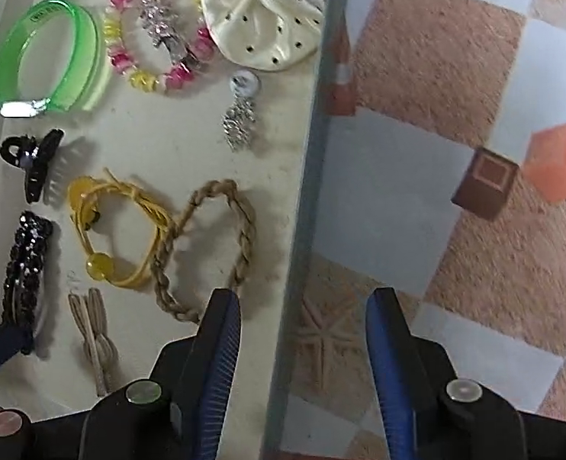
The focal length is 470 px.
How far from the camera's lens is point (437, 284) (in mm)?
181

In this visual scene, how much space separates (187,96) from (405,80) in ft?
0.33

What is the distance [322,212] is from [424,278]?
0.165 ft

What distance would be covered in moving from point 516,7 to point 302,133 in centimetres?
10.9

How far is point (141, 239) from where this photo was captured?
217mm

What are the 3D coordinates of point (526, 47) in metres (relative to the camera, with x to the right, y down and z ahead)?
(0.101, -0.074, 0.166)

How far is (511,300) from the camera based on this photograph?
17.1 centimetres

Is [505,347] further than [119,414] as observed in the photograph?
Yes

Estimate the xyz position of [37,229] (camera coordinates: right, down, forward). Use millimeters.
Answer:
(-135, 2, 234)

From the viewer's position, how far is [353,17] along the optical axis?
0.19 m

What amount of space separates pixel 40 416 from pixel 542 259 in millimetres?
269

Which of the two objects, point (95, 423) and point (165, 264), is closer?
point (95, 423)

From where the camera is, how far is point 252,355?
0.662 feet

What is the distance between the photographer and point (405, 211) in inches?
7.27

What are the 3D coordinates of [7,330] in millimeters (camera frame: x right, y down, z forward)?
(-145, 56, 213)

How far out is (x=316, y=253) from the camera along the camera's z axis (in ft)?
0.65

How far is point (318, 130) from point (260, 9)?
6.2 centimetres

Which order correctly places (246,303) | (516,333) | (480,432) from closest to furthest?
(480,432), (516,333), (246,303)

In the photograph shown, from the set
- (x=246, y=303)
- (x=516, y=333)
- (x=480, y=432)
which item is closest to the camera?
(x=480, y=432)

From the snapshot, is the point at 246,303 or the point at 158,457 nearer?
the point at 158,457

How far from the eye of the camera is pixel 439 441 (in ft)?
0.24

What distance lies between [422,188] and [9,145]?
0.21 metres

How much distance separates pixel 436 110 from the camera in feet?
0.59
